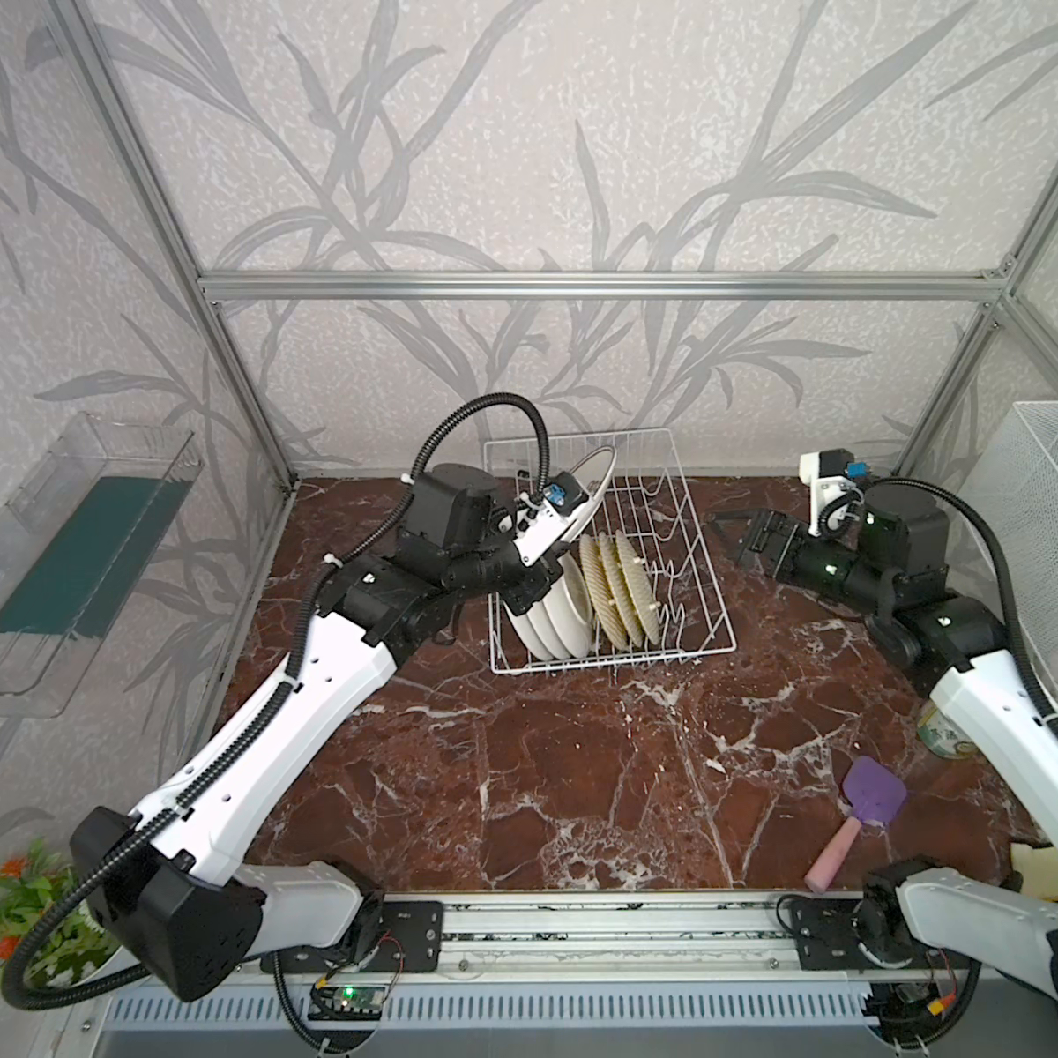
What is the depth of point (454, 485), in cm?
52.6
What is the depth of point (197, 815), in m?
0.40
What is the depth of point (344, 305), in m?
1.01
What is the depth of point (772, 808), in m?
0.85
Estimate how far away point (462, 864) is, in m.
0.81
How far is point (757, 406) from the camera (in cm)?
117.4
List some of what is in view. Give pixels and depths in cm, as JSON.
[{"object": "purple pink spatula", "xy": [871, 793], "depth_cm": 83.8}, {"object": "green mat in shelf", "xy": [122, 527], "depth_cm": 66.8}]
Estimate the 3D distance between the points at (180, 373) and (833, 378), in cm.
105.0
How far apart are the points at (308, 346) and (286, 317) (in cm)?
5.5
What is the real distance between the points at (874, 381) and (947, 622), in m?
0.72
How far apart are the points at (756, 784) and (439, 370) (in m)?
0.81
